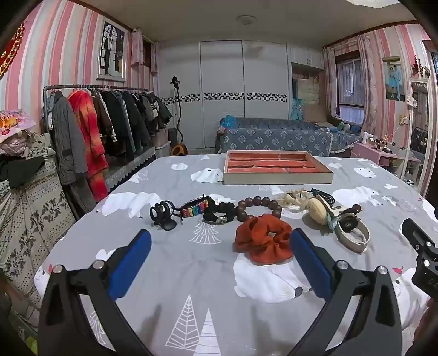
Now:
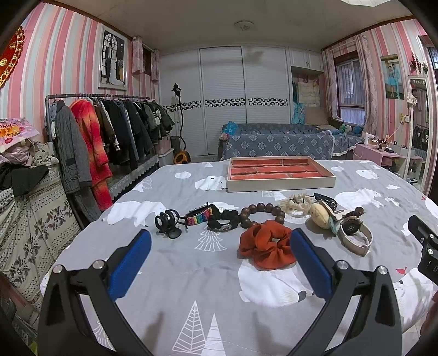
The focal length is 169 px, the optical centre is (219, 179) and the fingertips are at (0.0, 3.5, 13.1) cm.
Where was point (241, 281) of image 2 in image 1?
[236, 276]
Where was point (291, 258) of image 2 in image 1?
[287, 253]
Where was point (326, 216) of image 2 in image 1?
[323, 212]
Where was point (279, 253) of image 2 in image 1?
[276, 247]
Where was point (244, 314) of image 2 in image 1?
[239, 309]
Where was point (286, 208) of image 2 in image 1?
[283, 202]
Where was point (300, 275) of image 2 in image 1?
[298, 271]
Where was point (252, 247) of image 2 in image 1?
[248, 241]
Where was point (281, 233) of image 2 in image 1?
[278, 227]
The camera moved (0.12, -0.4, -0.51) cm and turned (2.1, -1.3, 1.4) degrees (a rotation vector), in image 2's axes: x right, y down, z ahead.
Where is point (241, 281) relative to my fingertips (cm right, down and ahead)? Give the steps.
In image 1: (236, 276)
Lens distortion: too large to triangulate
Depth by eye ~ 20.3 cm
Right of the camera ~ 3.0 cm
Down from the camera ~ 14.2 cm
From the fingertips = (right, down, depth) - fingertips = (3.0, 14.2, 20.3) - (0.0, 3.5, 13.1) = (3.0, 10.7, 7.2) cm
Between the fingers? no
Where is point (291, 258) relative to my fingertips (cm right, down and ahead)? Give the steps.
In image 1: (287, 253)
Lens distortion: too large to triangulate
Depth by eye ~ 21.1 cm
Right of the camera ~ 10.4 cm
Down from the camera ~ 11.5 cm
From the fingertips = (right, down, depth) - fingertips = (10.4, 11.5, 21.1) - (0.0, 3.5, 13.1) = (10.4, 8.0, 8.0) cm
Between the fingers? no
